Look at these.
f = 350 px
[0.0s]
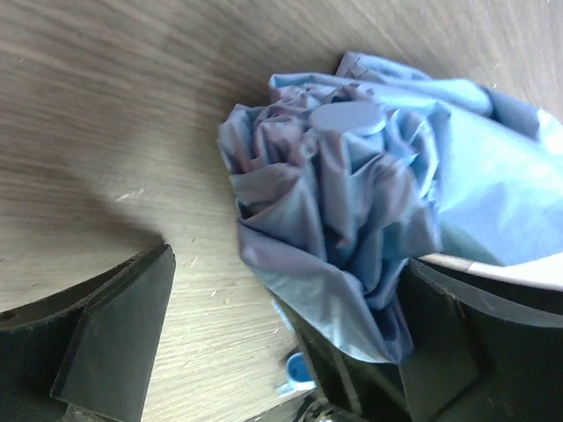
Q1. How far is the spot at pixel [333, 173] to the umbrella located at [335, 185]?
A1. Around 0.003m.

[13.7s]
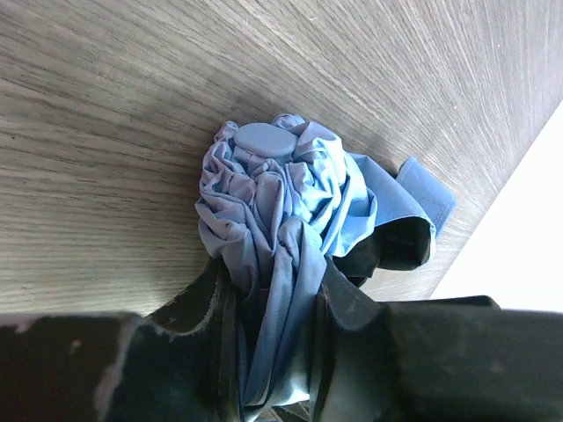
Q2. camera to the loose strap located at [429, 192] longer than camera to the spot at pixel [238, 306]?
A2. Yep.

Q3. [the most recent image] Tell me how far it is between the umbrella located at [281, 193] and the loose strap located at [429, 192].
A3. Around 0.159m.

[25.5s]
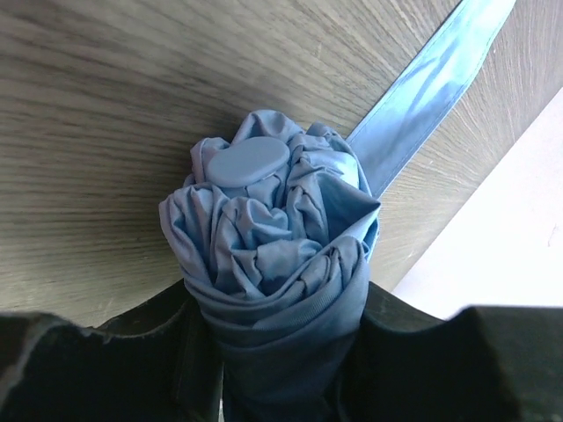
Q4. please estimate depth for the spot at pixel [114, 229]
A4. Around 0.102m.

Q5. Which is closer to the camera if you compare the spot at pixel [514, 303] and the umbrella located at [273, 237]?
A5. The umbrella located at [273, 237].

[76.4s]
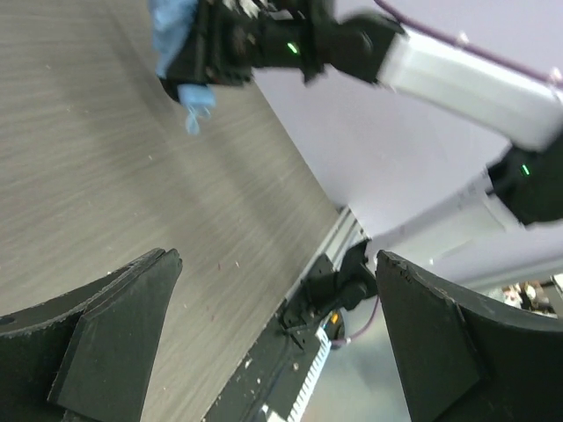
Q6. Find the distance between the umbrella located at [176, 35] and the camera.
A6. Around 0.420m.

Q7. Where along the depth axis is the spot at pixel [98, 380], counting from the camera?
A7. Around 0.087m.

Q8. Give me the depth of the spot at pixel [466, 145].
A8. Around 0.683m.

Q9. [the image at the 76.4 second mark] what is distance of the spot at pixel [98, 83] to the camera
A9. Around 0.450m.

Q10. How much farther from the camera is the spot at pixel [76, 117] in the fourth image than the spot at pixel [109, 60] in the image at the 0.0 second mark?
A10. 0.308m.

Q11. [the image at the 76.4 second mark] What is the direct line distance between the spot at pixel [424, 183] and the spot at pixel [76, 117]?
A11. Around 0.655m.

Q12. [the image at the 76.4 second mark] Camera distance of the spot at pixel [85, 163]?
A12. Around 0.396m.

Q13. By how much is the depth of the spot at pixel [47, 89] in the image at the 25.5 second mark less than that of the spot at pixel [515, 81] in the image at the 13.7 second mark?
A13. 0.266m.

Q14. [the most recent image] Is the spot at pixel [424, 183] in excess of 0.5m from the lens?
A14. Yep.

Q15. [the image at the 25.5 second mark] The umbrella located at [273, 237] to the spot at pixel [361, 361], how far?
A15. Around 0.035m.

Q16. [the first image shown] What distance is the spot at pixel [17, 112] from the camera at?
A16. Around 0.093m.

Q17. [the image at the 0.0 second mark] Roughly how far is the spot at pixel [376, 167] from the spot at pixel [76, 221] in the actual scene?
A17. Around 0.104m.

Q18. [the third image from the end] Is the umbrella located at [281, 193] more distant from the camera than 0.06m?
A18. Yep.

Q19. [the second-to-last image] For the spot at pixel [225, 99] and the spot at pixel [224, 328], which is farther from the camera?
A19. The spot at pixel [225, 99].

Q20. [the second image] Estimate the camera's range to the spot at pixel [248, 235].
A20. Around 0.102m.

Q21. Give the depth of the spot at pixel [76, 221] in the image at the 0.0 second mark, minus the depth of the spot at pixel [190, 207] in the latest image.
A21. -0.365m.

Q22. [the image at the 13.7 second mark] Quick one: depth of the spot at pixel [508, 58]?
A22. Around 0.287m.

